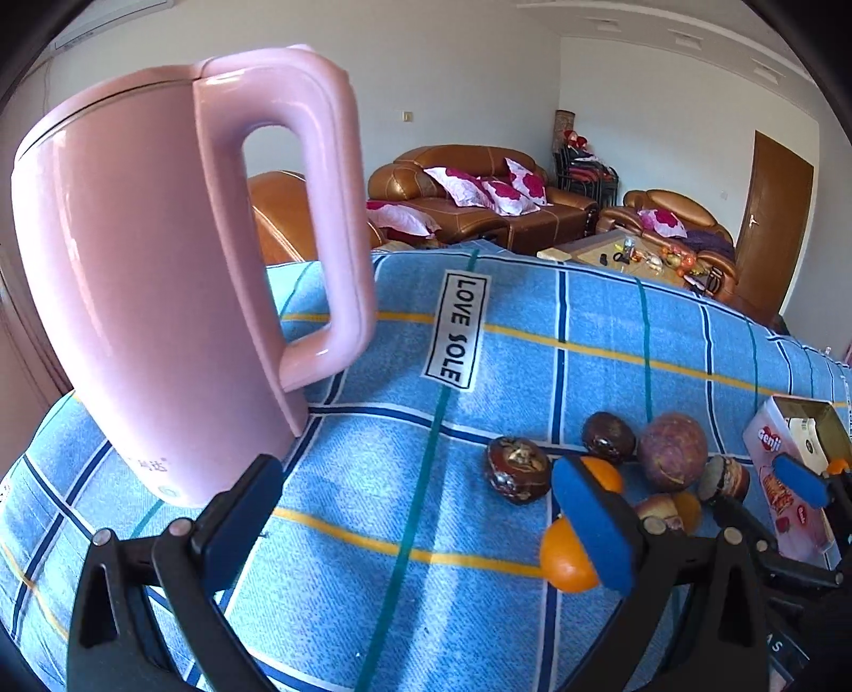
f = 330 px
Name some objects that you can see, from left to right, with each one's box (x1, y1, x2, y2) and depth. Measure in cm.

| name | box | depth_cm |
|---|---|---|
| brown leather sofa | [249, 171, 387, 266] | 77.8 |
| pink and white pillow | [366, 201, 440, 238] | 118.9 |
| brown leather sofa | [368, 145, 599, 255] | 195.4 |
| pink and white pillow | [424, 167, 495, 210] | 186.1 |
| pink and white pillow | [482, 179, 539, 217] | 205.9 |
| pink and white pillow | [505, 158, 550, 206] | 245.8 |
| wooden coffee table | [537, 229, 690, 289] | 144.4 |
| orange fruit | [539, 517, 600, 592] | 10.8 |
| orange fruit | [580, 456, 624, 494] | 13.9 |
| brown leather sofa | [596, 190, 738, 304] | 252.5 |
| pink and white pillow | [638, 209, 687, 238] | 224.8 |

